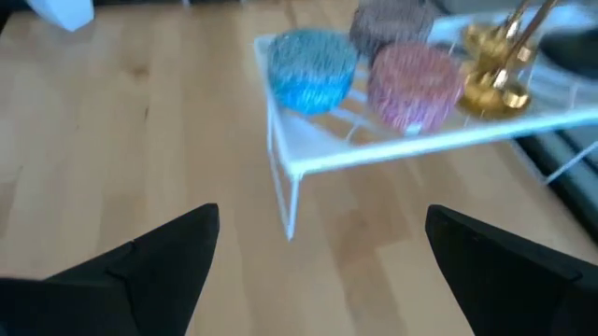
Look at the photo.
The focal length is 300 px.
The estimated depth of the surface at (x=305, y=115) from the camera is 21.9 cm.
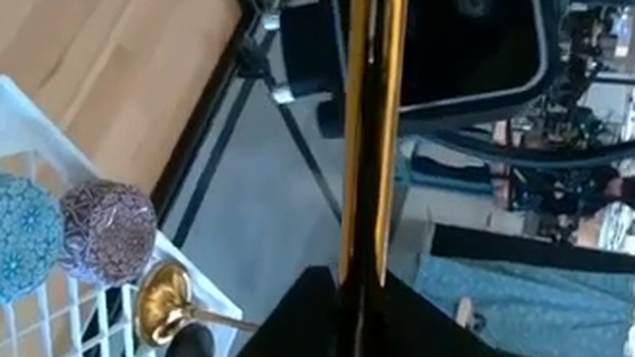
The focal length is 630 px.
The estimated depth of the surface at (x=531, y=302) from the camera is 406.3 cm.
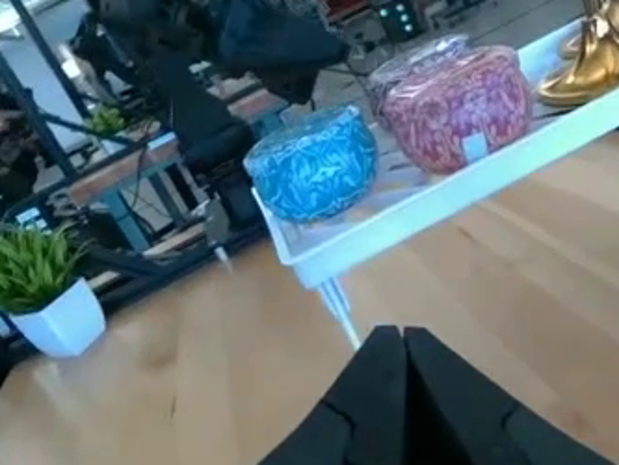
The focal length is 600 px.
The estimated depth of the surface at (x=454, y=408) from the camera is 7.2 cm.
